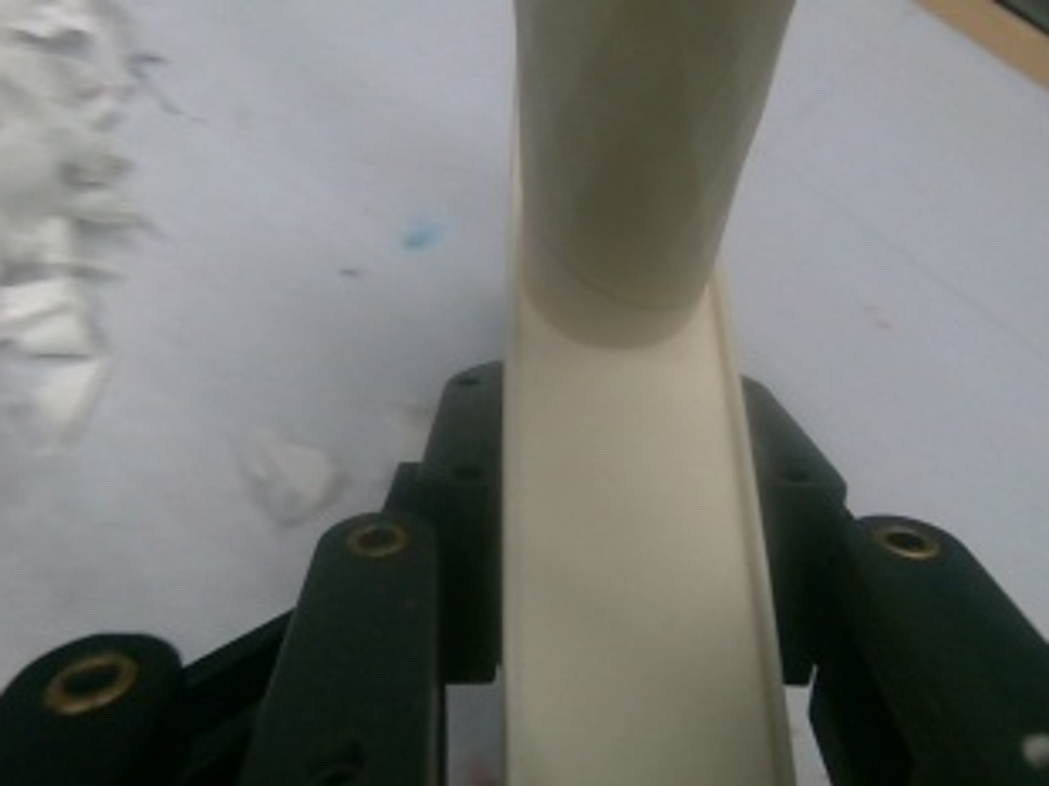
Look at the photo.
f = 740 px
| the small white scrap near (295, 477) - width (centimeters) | 1.6 |
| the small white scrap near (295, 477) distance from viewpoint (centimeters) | 15.8 |
